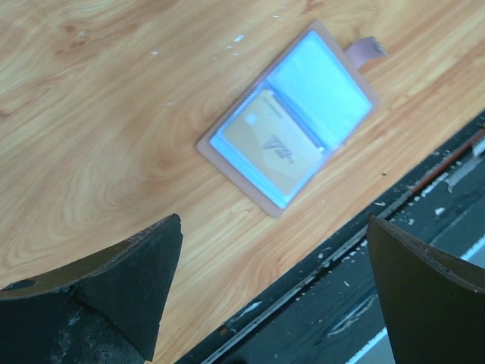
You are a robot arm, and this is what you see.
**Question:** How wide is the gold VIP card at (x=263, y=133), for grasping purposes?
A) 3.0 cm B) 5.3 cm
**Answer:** B

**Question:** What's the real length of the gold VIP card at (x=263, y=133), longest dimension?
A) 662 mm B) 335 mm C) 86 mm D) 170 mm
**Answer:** C

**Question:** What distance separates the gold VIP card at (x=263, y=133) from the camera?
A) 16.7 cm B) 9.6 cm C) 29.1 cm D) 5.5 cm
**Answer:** C

